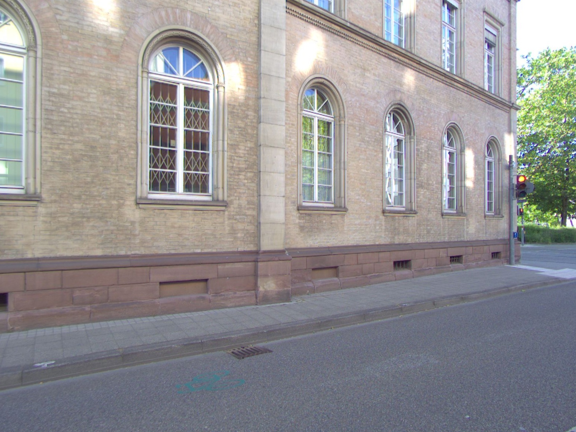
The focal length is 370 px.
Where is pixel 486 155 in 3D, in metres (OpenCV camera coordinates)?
(7.46, -2.21, 14.67)

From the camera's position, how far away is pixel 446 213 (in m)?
12.1

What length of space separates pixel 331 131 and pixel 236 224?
3637mm

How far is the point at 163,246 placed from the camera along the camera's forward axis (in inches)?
237

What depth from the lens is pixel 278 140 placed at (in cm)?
712

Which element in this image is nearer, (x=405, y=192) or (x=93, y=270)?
(x=93, y=270)

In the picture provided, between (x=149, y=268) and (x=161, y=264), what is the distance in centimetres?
20

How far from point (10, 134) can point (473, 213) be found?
44.0ft

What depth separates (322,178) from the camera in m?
9.00

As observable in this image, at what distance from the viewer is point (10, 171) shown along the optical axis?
17.8 feet

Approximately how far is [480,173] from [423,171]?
12.3 feet

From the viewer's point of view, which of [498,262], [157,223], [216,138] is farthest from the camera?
[498,262]

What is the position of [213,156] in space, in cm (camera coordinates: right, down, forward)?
(-133, -102, 656)

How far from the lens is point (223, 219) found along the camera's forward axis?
21.7 ft

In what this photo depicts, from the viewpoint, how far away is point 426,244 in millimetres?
11194

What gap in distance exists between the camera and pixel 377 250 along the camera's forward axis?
9595mm

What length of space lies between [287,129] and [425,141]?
5341 mm

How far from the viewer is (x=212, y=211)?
6.50m

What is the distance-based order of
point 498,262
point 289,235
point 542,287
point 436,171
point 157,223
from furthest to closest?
point 498,262
point 436,171
point 542,287
point 289,235
point 157,223

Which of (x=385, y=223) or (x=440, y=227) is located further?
(x=440, y=227)

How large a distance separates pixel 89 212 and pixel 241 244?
259 centimetres

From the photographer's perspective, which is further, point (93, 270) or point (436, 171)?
point (436, 171)

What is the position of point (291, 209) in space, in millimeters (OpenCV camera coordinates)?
(72, -130, 7835)
